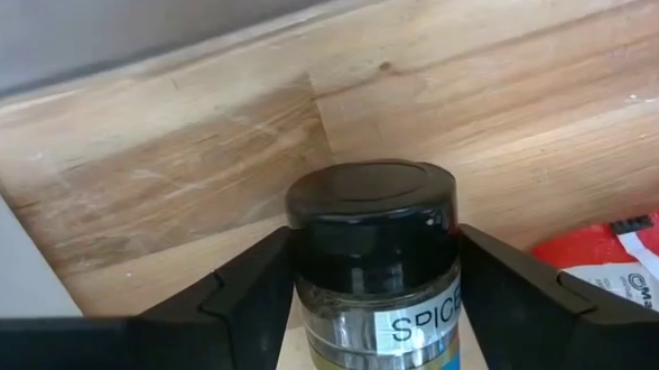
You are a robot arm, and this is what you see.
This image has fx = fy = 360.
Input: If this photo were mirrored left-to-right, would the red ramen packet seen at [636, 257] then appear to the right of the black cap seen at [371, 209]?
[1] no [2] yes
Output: [1]
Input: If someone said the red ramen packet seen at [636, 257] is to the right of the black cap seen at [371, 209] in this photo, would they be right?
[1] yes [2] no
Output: [1]
